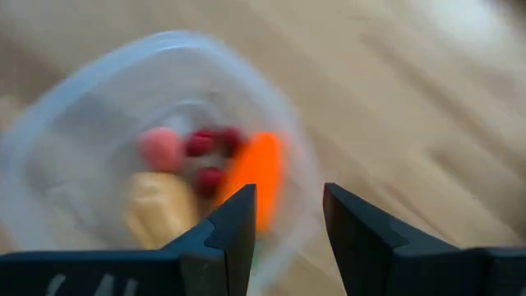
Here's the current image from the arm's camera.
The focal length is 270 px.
**What forward distance along the tool axis separates the fingertips from the red berry located at (158, 143)? Tell me briefly.**
3.2 in from the fingertips.

**gripper to the red berry located at (158, 143): go left or go right? Tell me briefly.**
Left, I think.

